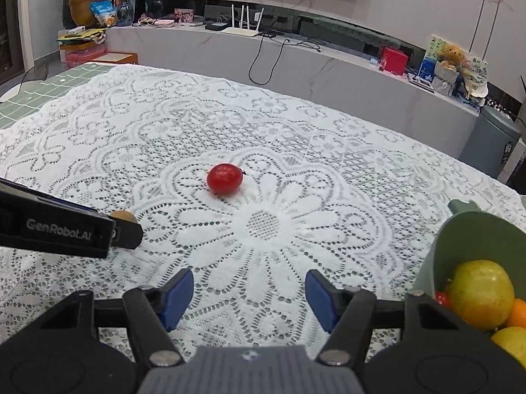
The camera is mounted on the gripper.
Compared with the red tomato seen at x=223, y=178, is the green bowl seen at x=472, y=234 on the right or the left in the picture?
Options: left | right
right
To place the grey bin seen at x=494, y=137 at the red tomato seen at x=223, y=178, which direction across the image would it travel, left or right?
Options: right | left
left
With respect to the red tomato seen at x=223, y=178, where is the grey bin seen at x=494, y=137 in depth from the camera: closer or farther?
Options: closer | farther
farther
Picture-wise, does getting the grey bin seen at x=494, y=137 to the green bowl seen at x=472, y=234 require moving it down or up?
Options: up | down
down
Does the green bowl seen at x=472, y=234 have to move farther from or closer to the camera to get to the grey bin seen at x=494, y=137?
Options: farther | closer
farther
